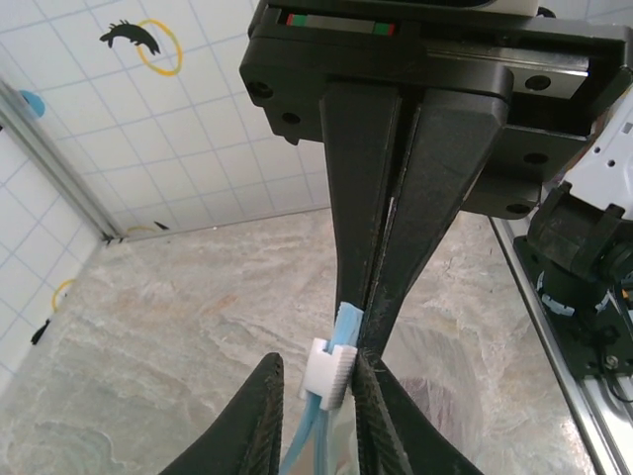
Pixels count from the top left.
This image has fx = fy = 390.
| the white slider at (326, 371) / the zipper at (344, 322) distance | 0.5in |
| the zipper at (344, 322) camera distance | 3.7in |
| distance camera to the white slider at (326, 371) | 3.5in |
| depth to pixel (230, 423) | 2.4in |
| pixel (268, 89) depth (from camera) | 4.6in |
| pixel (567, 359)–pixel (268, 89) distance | 16.9in |
